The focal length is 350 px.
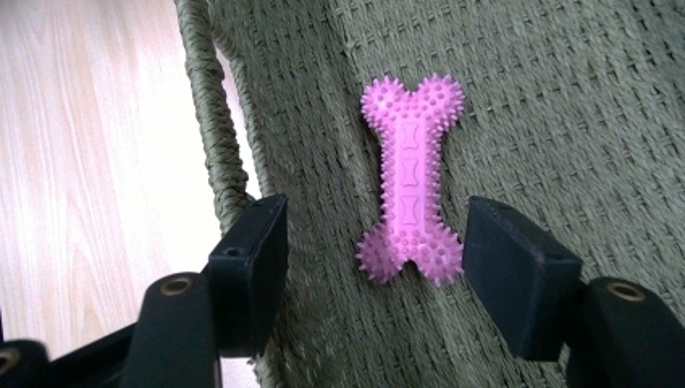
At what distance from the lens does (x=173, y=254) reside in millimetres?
241

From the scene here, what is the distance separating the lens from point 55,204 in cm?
26.3

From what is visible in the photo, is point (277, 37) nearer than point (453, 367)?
No

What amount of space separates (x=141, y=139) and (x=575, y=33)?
305 mm

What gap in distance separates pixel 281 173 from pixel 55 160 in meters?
0.204

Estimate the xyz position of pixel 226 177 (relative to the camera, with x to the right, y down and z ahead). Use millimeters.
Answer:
(-36, -5, 111)

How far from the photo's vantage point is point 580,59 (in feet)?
0.708

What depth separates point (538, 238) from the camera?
7.6cm

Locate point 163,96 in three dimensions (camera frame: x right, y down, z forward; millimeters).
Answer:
(-134, -73, 263)

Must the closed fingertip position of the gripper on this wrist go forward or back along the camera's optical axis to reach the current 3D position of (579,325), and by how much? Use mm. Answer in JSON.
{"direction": "back", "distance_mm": 45}

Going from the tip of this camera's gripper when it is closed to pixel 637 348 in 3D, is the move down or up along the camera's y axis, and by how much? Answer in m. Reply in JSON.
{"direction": "down", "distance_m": 0.016}

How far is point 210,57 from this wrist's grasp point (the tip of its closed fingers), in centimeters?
7.9

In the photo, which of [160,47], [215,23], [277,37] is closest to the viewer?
[215,23]

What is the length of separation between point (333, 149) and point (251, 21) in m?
0.110

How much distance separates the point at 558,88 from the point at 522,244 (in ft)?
0.608

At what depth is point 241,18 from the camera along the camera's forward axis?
21.7 centimetres

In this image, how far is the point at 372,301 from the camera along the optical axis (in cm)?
21.0

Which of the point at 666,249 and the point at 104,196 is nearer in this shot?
the point at 666,249

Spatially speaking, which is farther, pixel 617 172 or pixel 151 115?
pixel 151 115

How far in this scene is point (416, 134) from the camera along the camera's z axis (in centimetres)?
19.5

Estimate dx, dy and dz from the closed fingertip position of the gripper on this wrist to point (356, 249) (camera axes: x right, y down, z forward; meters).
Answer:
(0.000, 0.028, 0.105)

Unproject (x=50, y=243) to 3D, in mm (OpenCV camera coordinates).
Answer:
(-215, 37, 258)

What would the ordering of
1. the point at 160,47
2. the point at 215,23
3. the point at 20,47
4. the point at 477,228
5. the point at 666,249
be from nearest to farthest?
the point at 477,228 → the point at 215,23 → the point at 666,249 → the point at 160,47 → the point at 20,47

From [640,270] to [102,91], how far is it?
0.382 m

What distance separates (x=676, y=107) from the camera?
0.665 ft

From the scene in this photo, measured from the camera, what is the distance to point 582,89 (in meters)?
0.213

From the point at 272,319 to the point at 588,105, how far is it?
0.225 meters
